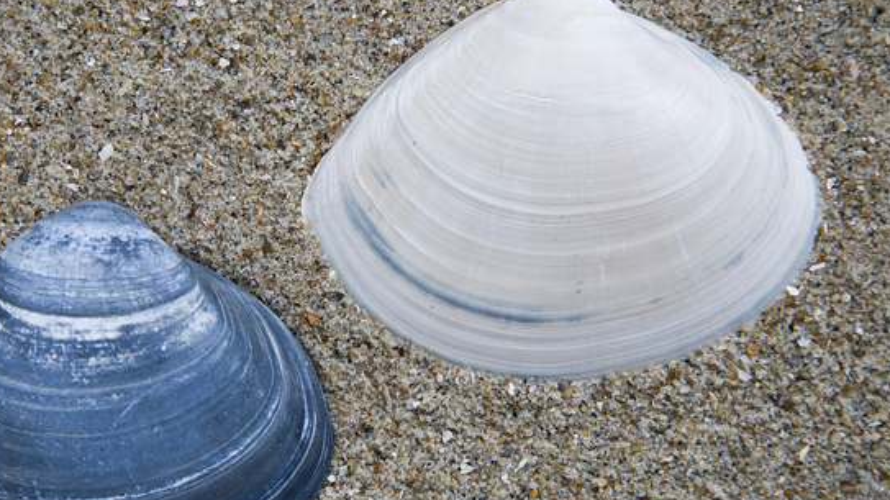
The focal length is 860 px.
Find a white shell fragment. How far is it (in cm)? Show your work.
Position in the image: (564, 194)
Edges: (308, 189), (815, 194)
Size in the image = √((815 - 308)² + (194 - 189)²) = 507 px
True size ≈ 3.9 cm
Distance from the camera = focal length · true size / size in the image = 860 · 3.9 / 507 = 6.6 cm
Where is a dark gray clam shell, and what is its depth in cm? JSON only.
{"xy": [97, 418], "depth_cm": 6.3}
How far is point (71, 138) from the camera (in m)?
0.073
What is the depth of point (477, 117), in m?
0.066
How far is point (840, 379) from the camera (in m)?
0.070
